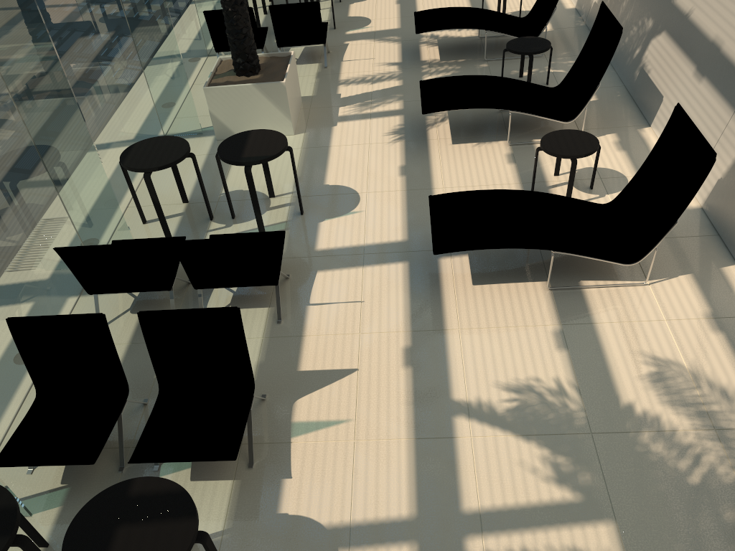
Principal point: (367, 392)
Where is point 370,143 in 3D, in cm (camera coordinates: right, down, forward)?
(4, -299, 753)

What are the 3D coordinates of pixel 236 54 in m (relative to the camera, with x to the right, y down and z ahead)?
(-1.57, -4.05, 7.50)

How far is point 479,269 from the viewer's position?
18.6 ft

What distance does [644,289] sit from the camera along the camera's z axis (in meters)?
5.30

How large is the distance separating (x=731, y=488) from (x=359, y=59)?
8.18 metres

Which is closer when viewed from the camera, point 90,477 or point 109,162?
point 90,477

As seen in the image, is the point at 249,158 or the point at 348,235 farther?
the point at 348,235

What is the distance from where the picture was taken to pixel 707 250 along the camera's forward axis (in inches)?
220

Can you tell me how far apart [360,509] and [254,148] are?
379 cm

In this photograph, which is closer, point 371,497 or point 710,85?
point 371,497

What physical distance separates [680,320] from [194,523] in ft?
13.3

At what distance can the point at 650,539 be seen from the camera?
3748mm

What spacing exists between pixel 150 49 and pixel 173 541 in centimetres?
655

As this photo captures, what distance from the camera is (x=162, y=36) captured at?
723 centimetres

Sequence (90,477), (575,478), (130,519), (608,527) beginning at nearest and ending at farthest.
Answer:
(130,519) → (608,527) → (575,478) → (90,477)

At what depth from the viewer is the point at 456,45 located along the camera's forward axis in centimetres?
948

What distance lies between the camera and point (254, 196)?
237 inches

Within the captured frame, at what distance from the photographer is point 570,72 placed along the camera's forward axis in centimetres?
741

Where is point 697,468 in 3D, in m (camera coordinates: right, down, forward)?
(2.14, 0.50, 4.06)

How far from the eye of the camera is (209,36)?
9830 millimetres

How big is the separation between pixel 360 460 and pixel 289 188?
12.7ft

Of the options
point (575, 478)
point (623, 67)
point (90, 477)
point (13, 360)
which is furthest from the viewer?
point (623, 67)

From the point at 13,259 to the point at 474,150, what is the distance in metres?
4.93
